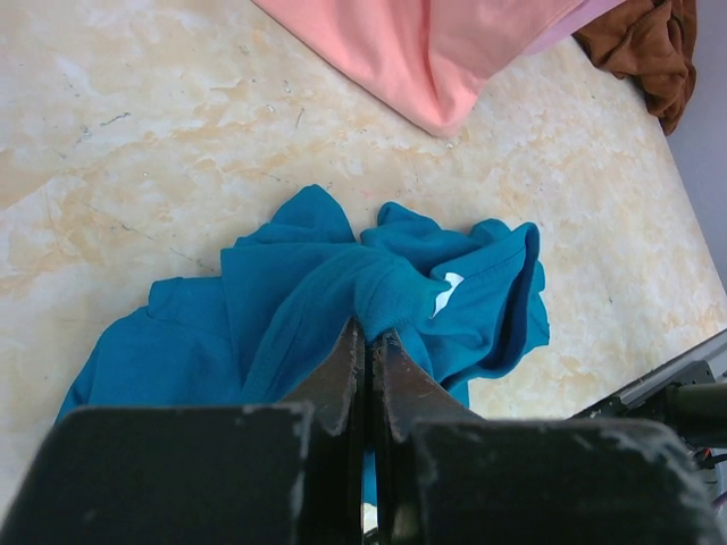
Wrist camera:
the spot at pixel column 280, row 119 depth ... 321 mm
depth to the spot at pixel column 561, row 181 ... 487 mm
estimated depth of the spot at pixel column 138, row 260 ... 250 mm
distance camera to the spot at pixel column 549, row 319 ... 416 mm
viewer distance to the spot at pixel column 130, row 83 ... 273 mm
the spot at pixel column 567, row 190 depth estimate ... 487 mm
